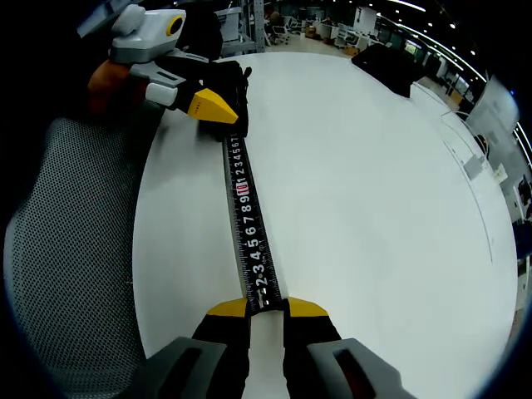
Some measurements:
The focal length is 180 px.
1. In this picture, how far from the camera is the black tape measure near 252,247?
Around 0.123 m.
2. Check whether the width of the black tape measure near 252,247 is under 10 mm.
No.
